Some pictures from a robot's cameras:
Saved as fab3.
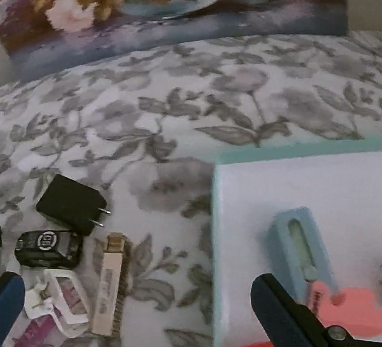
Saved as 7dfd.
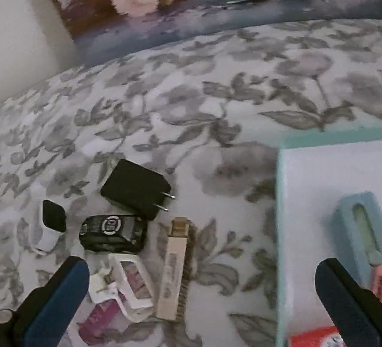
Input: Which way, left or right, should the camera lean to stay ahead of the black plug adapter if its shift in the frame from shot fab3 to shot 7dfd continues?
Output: right
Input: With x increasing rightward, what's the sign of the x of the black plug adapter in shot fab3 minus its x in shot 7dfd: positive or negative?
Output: negative
